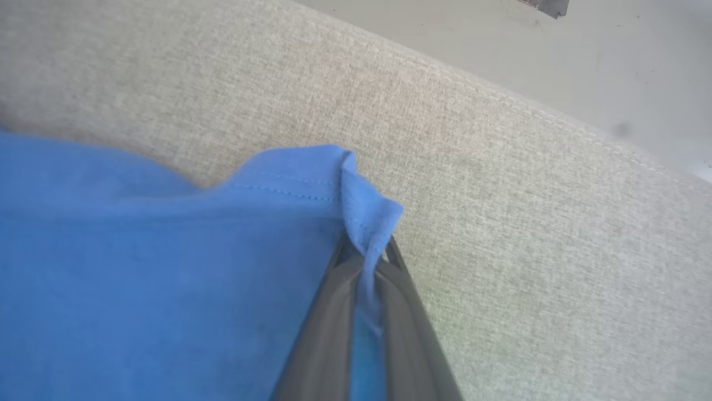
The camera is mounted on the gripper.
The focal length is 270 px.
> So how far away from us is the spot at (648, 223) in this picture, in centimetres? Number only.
14.6
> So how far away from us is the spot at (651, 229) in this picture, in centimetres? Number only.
14.5
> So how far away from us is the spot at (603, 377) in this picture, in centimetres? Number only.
13.7
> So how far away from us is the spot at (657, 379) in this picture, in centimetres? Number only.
13.9
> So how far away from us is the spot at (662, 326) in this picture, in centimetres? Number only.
14.2
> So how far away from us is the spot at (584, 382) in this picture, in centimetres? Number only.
13.6
